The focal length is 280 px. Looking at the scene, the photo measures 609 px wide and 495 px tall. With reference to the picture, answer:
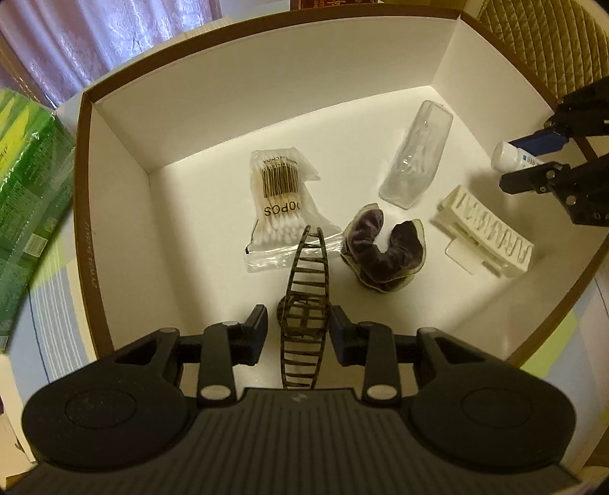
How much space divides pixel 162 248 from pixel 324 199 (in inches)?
5.44

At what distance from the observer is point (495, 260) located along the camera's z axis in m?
0.184

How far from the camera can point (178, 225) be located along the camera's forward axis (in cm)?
22.3

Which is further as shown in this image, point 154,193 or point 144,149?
point 154,193

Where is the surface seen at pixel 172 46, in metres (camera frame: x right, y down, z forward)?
(-0.083, -0.129, 0.140)

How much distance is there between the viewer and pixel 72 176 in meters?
0.209

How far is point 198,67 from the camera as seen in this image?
163mm

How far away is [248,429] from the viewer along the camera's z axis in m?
0.048

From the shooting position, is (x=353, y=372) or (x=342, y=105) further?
(x=342, y=105)

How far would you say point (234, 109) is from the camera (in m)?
0.217

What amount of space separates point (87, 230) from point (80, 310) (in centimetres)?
15.1

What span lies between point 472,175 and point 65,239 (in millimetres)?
419

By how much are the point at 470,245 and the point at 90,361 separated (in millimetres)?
339

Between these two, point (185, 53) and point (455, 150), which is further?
point (455, 150)

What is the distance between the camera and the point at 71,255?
0.700 ft

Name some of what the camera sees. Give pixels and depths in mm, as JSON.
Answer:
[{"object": "box", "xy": [114, 126], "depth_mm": 168}, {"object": "scrunchie", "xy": [386, 256], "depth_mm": 182}]

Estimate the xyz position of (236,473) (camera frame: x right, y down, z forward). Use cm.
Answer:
(-1.1, 4.0, 3.7)

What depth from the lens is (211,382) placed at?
0.210ft
